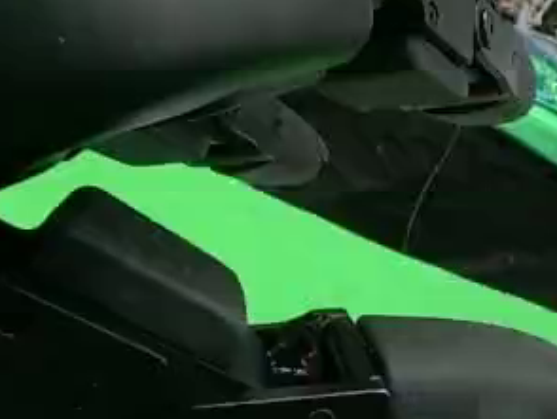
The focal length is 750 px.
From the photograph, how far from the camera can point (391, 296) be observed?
0.46m

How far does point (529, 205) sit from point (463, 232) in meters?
0.09

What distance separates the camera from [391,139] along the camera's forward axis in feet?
2.84

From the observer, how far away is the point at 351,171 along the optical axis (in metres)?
0.89

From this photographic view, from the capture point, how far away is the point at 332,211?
909 millimetres

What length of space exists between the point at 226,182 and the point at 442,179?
416mm

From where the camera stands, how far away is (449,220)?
0.88m

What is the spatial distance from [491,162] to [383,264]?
0.40m

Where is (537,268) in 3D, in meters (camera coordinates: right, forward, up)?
(0.316, 0.881, -0.072)

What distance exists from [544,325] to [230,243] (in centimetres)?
24.1

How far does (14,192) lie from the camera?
39.6 cm

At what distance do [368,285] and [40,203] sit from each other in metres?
0.19

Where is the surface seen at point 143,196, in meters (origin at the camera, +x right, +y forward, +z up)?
(-0.077, 0.449, 0.007)

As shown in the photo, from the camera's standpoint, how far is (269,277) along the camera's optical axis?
16.45 inches

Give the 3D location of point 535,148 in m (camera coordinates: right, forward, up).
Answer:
(0.295, 0.836, 0.071)

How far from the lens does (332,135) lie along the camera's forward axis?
2.887 feet

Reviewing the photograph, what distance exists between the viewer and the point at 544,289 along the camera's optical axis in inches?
34.98
